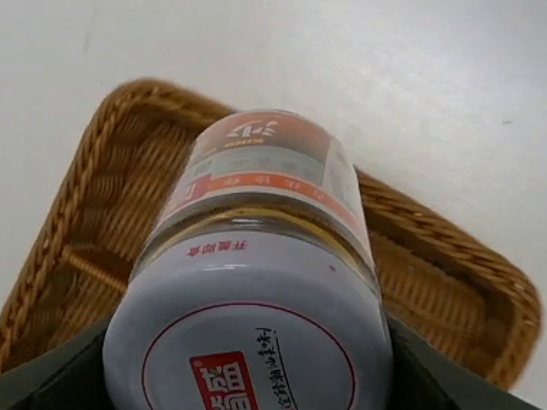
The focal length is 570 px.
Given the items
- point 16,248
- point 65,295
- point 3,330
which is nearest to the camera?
point 3,330

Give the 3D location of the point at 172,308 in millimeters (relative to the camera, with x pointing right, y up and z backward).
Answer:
(-19, -19, -102)

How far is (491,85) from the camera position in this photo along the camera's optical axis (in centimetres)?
37.0

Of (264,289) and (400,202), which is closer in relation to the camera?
(264,289)

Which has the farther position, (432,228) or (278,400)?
(432,228)

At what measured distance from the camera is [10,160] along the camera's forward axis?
419 millimetres

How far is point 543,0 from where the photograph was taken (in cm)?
36.5

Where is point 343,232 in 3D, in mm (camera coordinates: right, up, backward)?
(15, -6, -122)

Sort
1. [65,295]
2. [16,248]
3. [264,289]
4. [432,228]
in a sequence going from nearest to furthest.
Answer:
1. [264,289]
2. [432,228]
3. [65,295]
4. [16,248]

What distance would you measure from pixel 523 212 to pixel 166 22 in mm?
272

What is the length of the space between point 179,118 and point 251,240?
26.3 cm

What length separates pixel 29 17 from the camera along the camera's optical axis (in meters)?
0.415

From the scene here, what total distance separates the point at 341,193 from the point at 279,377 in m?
0.051

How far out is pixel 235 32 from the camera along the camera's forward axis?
15.48 inches

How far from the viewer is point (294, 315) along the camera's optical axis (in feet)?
0.332

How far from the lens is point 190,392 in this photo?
109 millimetres

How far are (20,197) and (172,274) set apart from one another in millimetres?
358

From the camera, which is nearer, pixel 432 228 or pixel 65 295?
pixel 432 228

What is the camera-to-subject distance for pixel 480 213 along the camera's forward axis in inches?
14.61

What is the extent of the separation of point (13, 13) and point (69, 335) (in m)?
0.236

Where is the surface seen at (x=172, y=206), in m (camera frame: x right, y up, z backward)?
(-0.024, -0.001, -0.134)

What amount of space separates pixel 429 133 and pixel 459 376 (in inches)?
11.79

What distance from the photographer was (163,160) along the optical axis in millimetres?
394
